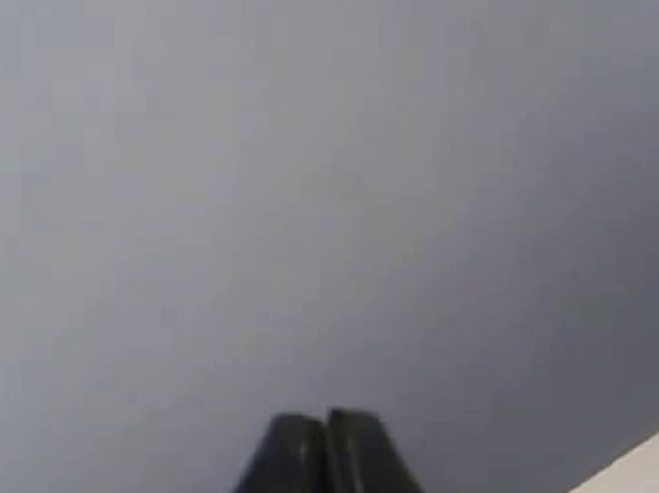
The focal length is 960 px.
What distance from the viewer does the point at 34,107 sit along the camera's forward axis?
822 mm

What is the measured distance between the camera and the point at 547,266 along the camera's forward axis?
900 millimetres

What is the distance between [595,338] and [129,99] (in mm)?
486

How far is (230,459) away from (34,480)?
0.559 ft

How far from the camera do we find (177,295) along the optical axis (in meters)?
0.85

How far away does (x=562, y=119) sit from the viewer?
88.8 cm

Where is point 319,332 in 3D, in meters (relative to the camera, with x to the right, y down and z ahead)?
(-0.009, 0.079, 0.872)

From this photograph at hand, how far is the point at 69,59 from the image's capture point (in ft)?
2.70

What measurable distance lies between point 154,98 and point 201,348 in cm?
22.5

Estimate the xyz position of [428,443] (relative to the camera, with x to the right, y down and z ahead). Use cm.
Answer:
(9.3, 18.4, 90.1)

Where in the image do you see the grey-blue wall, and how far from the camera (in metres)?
(199, 92), 0.839 metres

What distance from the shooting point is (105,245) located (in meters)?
0.84

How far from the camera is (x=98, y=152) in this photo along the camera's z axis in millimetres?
832

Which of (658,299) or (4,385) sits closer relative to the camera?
(4,385)

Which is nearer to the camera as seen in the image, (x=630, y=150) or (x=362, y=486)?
(x=362, y=486)

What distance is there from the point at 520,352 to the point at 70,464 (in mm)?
420

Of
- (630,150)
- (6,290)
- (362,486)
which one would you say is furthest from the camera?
(630,150)

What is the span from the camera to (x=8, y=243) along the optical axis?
2.716 ft
